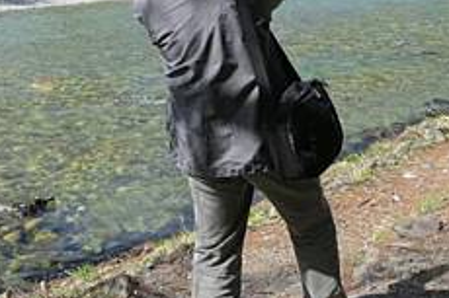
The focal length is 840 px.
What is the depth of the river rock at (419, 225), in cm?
552.1
